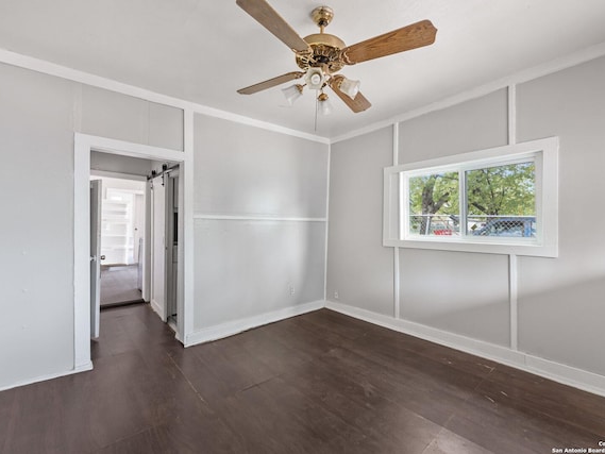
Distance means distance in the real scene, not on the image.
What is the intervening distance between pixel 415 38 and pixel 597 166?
2057 mm

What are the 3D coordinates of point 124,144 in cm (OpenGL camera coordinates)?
(-176, 82, -273)

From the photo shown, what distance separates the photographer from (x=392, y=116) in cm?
358

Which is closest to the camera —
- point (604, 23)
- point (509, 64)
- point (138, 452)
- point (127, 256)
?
point (138, 452)

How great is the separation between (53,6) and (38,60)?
2.78ft

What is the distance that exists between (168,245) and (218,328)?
136cm

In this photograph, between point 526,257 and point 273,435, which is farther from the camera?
point 526,257

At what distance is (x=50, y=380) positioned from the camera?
7.80ft

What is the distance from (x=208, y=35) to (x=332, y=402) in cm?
295

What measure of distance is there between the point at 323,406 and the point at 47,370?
2.41 meters

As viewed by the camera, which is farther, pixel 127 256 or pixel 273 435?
pixel 127 256

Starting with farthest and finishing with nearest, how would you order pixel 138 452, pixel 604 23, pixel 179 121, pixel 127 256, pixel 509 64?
1. pixel 127 256
2. pixel 179 121
3. pixel 509 64
4. pixel 604 23
5. pixel 138 452

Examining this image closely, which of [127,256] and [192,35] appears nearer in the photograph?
[192,35]

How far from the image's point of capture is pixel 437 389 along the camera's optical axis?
7.57ft

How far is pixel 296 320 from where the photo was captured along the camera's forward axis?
12.9ft

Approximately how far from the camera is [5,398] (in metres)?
2.13

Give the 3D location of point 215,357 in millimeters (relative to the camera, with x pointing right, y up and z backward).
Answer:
(-903, -1353, -2845)

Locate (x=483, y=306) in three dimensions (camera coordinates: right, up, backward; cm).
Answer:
(188, -83, -286)

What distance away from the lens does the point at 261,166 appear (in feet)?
12.4

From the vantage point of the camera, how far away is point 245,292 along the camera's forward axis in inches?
142

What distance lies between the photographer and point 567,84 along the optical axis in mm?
2382

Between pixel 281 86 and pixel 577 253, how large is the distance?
3.11 meters

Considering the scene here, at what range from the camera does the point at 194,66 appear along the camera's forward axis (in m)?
2.46
